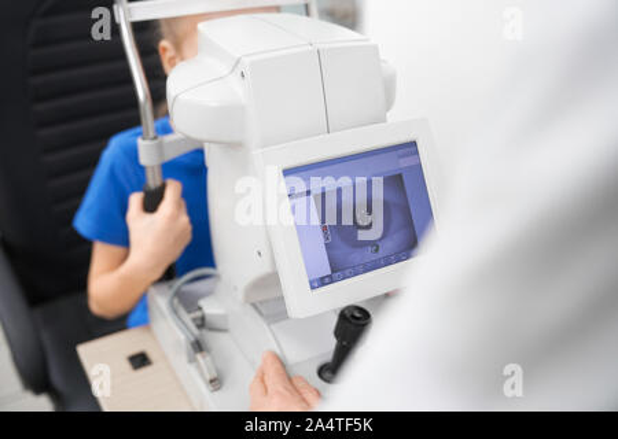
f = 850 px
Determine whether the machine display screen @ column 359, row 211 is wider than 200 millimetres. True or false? False.
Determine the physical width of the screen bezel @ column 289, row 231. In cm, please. 16.0 centimetres.
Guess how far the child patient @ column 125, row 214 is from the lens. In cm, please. 115.1 centimetres.
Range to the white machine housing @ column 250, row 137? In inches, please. 30.2 inches.
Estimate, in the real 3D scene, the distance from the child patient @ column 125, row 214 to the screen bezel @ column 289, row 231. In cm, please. 47.0 centimetres.
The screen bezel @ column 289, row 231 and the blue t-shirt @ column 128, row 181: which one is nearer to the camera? The screen bezel.
